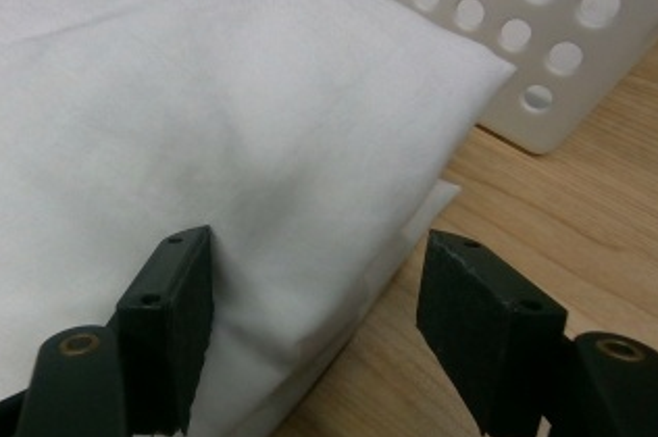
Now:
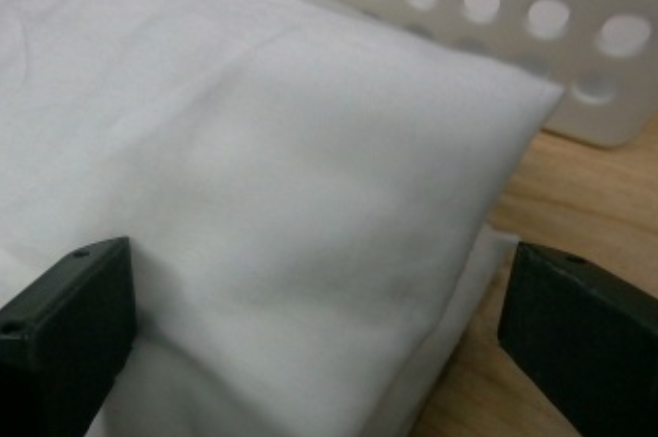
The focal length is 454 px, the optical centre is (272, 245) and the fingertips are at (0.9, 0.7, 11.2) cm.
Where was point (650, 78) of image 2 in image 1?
[575, 97]
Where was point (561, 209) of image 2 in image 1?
[496, 192]
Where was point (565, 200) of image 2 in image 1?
[500, 186]
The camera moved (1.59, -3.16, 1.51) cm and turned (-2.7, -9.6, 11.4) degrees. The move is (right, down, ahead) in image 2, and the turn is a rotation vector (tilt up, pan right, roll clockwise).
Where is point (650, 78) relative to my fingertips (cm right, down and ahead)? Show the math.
Same point in image 1: (575, 97)
Lens distortion: small
With the camera's turn undone = (575, 97) rotated by (2.7, 9.6, -11.4) degrees = (662, -24)
Parallax in y = -24 - 78 = -102 px
Pixels from centre = -24 - 245 = -269 px
Depth = (focal length × move down - pixels from centre × move ahead) / parallax = (454 × (-3.16) - (-269) × 1.51) / (-102) = (-1434.64 - (-406.19)) / (-102) = -1028.45 / (-102) = 10.1 cm
Right of the camera = (x - centre x) × depth / focal length = (650 - 272) × 10.1 / 454 = 8.4 cm
Down from the camera = (y - centre y) × depth / focal length = (78 - 245) × 10.1 / 454 = -3.7 cm
From the fingertips = (right, down, depth) - fingertips = (8.4, -3.7, 10.1) - (0.9, 0.7, 11.2) = (7.5, -4.4, -1.1) cm
Between the fingers? no
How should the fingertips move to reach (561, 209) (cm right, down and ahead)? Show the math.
Same point in image 1: (496, 192)
Lens distortion: small
With the camera's turn undone = (496, 192) rotated by (2.7, 9.6, -11.4) degrees = (583, 107)
Parallax in y = 107 - 209 = -102 px
Pixels from centre = 107 - 245 = -138 px
Depth = (focal length × move down - pixels from centre × move ahead) / parallax = (454 × (-3.16) - (-138) × 1.51) / (-102) = (-1434.64 - (-208.38)) / (-102) = -1226.26 / (-102) = 12.0 cm
Right of the camera = (x - centre x) × depth / focal length = (561 - 272) × 12.0 / 454 = 7.6 cm
Down from the camera = (y - centre y) × depth / focal length = (209 - 245) × 12.0 / 454 = -1.0 cm
From the fingertips = (right, down, depth) - fingertips = (7.6, -1.0, 12.0) - (0.9, 0.7, 11.2) = (6.7, -1.7, 0.8) cm
Between the fingers? no
